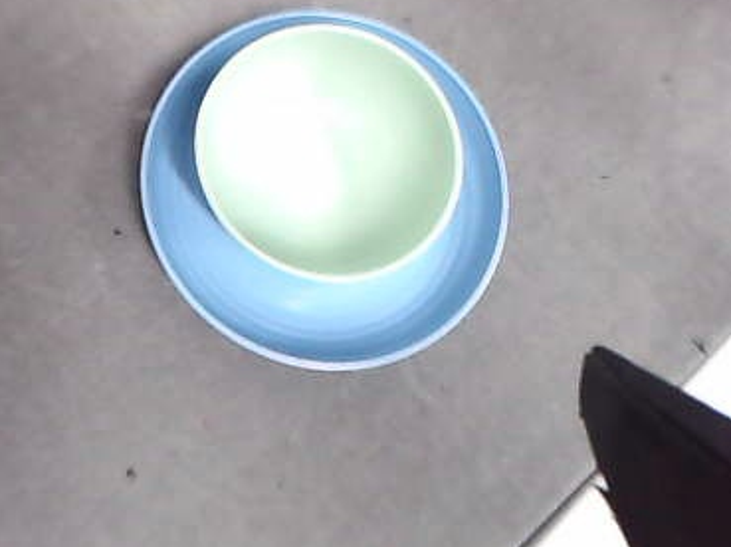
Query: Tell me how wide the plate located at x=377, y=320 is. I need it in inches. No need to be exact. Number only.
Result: 8
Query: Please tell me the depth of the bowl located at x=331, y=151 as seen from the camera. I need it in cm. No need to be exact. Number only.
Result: 50
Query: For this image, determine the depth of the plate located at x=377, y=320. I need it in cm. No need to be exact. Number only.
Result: 47
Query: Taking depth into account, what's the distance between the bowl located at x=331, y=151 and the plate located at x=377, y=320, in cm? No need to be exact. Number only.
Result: 10
